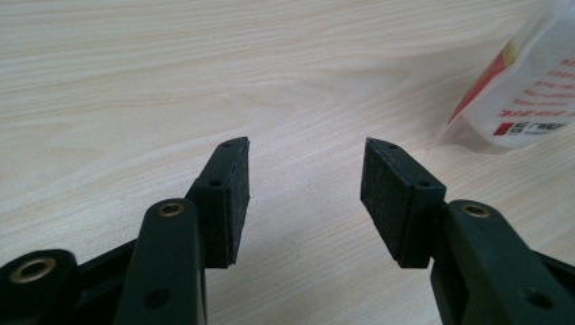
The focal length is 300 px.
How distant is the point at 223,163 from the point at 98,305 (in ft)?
0.152

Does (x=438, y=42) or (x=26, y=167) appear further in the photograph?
(x=438, y=42)

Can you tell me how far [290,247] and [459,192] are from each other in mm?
101

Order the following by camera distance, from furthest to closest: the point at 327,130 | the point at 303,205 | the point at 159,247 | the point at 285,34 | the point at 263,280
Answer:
1. the point at 285,34
2. the point at 327,130
3. the point at 303,205
4. the point at 263,280
5. the point at 159,247

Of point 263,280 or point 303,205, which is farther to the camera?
point 303,205

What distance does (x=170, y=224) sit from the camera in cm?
6.8

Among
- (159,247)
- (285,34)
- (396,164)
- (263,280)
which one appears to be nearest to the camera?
(159,247)

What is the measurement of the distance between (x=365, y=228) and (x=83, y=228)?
12.7cm

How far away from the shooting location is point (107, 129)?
0.495 ft

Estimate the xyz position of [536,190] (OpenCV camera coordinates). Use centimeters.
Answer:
(14.7, 1.6, 17.2)

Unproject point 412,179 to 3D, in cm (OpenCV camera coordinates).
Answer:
(3.4, 0.5, 8.0)

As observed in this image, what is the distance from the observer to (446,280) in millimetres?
70

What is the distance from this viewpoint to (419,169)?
0.085 metres

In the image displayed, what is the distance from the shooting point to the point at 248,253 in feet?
0.424

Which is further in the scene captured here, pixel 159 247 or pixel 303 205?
pixel 303 205

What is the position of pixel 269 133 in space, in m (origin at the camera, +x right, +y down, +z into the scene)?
(-0.010, -0.016, 0.165)

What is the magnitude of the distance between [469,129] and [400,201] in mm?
109

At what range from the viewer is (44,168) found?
0.135 metres

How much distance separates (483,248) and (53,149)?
17.5 centimetres

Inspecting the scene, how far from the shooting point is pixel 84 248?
0.395ft

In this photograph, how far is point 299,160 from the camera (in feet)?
0.521

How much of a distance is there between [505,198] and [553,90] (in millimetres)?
63

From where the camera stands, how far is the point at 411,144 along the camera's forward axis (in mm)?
176
